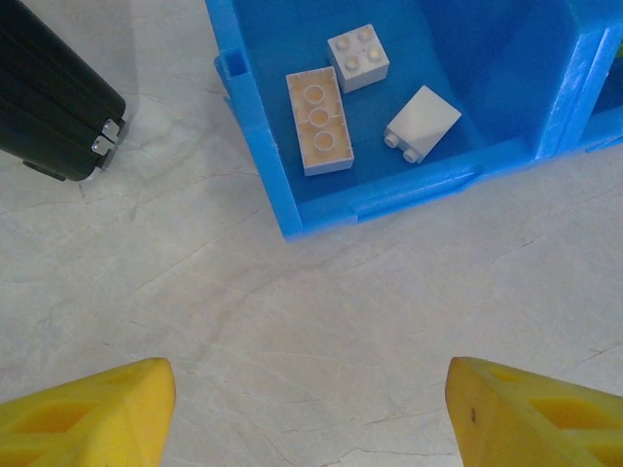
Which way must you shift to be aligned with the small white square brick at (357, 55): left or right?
For the small white square brick at (357, 55), it's right.
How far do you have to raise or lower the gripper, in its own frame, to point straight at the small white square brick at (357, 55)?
The up/down offset of the small white square brick at (357, 55) from the tool axis, in the tool frame, is 68 millimeters up.
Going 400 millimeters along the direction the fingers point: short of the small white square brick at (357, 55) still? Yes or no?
No.
